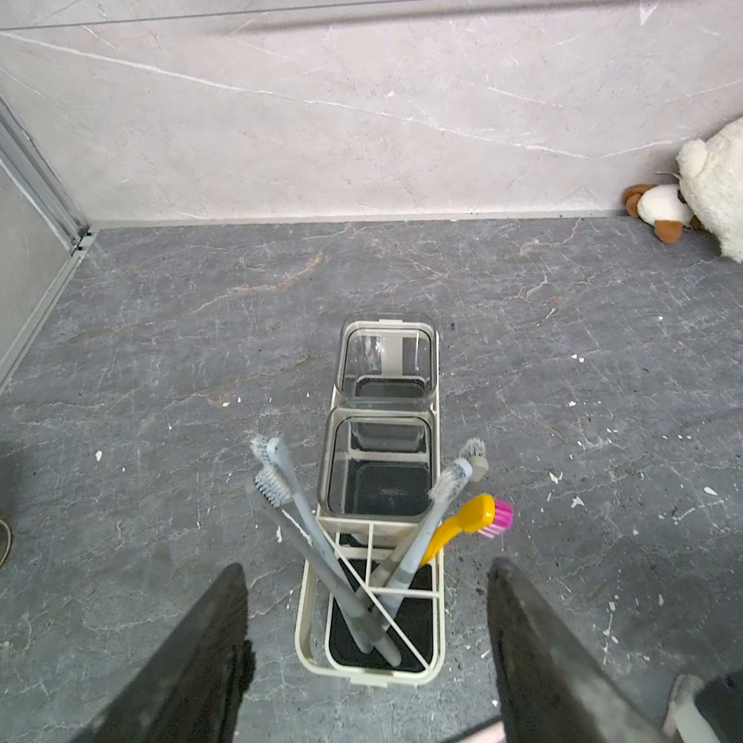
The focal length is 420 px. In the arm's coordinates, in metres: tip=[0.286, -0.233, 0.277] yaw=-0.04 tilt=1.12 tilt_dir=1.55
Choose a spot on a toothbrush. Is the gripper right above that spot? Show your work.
Toothbrush: pixel (337, 581)
Going straight down, the gripper lands at: (381, 661)
Error right in the image ≈ -0.024 m
Error up in the image ≈ 0.031 m
Image right, in the arm's axes = (cos(yaw), sin(yaw)) = (cos(-0.04), sin(-0.04)) = (0.999, -0.040)
Image up, in the arm's axes = (-sin(yaw), cos(yaw)) = (0.040, 0.999)
Move = error right × image right + error up × image up = -0.024 × (0.999, -0.040) + 0.031 × (0.040, 0.999) = (-0.023, 0.032) m
Target = tip + move = (0.286, -0.233) + (-0.023, 0.032) = (0.263, -0.201) m
Length of the move = √((-0.023)² + 0.032²) = 0.039 m
Lined up (within 0.02 m)? 0.039 ≥ 0.02, so no
